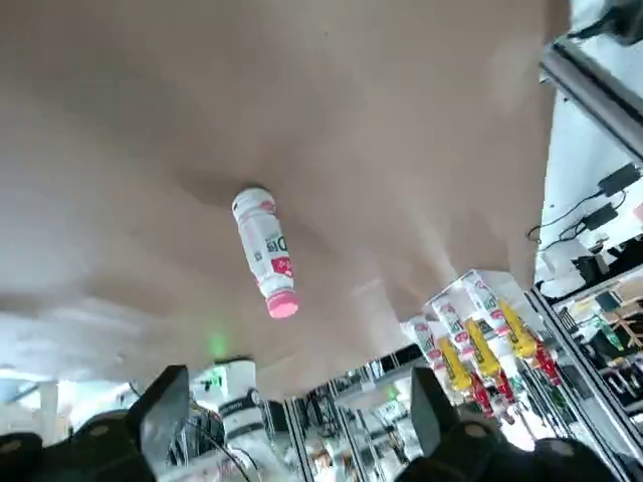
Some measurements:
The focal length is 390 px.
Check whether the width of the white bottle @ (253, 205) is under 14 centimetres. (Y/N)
Y
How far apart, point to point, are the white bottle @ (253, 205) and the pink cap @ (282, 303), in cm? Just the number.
15.9
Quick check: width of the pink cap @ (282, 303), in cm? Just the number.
4.0
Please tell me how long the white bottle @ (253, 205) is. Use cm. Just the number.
20.2
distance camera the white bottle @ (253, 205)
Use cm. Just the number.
57.5
